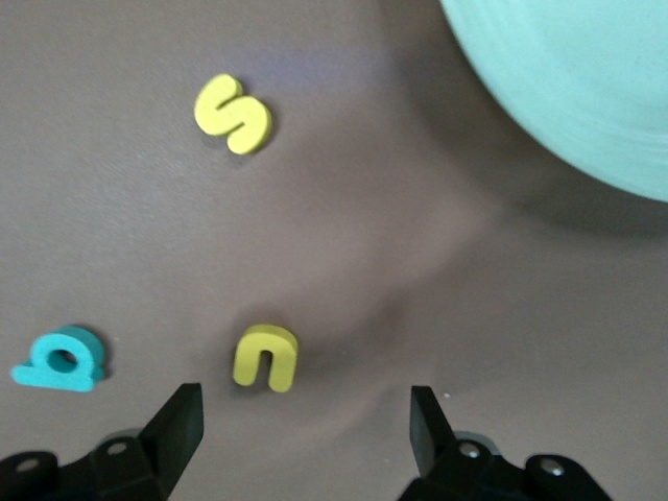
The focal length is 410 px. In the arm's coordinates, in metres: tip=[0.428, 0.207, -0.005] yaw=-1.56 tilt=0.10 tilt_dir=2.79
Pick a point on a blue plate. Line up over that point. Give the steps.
Blue plate: at (576, 68)
Going straight down, the gripper lands at: (310, 394)
Gap right in the image: about 0.090 m
Gap up in the image: about 0.123 m
Image right, in the arm's axes = (cos(yaw), sin(yaw)) = (cos(-1.56), sin(-1.56)) = (0.011, -1.000)
Image up, in the arm's axes = (-sin(yaw), cos(yaw)) = (1.000, 0.011)
Move = gap right * image right + gap up * image up = 0.090 * (0.011, -1.000) + 0.123 * (1.000, 0.011) = (0.124, -0.089) m
Goal = tip + move = (0.428, 0.207) + (0.124, -0.089) = (0.552, 0.118) m
Distance to move = sqrt(0.124^2 + (-0.089)^2) = 0.153 m
Already lined up (within 0.02 m)? 0.153 >= 0.02, so no
